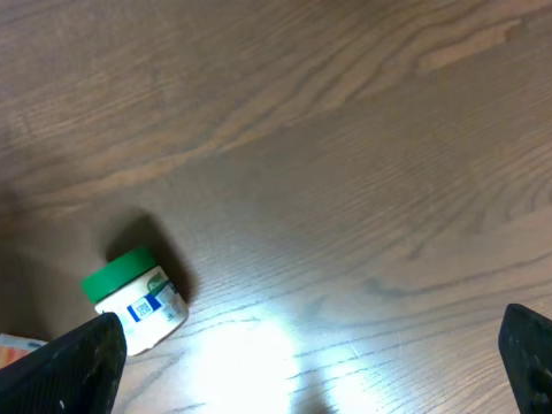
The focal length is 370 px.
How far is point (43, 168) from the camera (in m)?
0.38
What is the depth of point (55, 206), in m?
0.38
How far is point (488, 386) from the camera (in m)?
0.41
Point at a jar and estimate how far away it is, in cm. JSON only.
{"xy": [130, 291], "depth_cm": 32.2}
